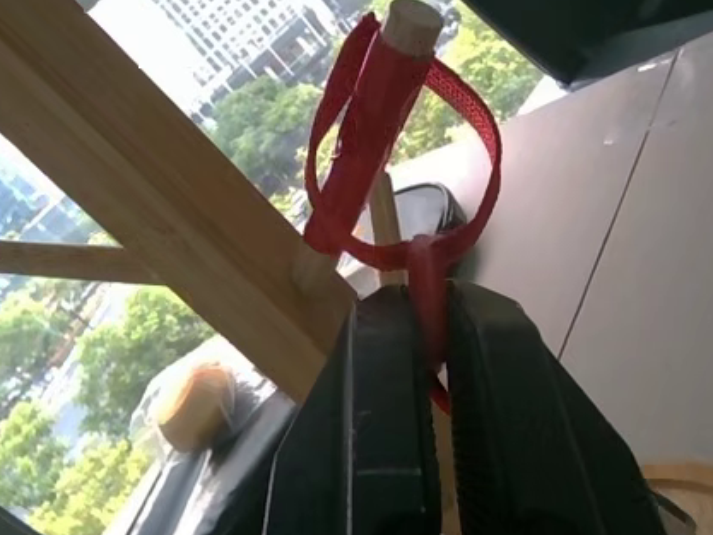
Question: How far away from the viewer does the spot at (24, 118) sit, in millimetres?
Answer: 143 millimetres

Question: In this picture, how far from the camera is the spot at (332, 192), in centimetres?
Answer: 9.5 centimetres

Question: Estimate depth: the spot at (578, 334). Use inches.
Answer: 13.9 inches

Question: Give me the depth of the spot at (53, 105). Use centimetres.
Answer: 13.6 centimetres

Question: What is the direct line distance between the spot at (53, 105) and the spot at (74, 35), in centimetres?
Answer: 1.5 centimetres

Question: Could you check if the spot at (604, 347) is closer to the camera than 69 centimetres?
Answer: yes

